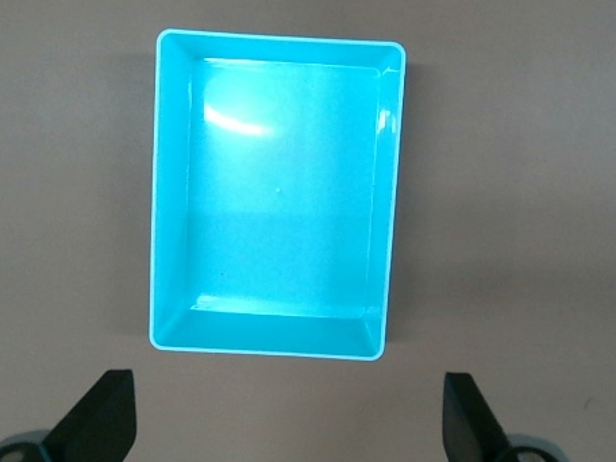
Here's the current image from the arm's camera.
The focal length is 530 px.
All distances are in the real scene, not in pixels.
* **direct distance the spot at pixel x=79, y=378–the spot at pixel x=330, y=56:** 49.0cm
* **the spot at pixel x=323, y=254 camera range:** 63.1cm
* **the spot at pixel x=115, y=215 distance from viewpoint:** 62.5cm
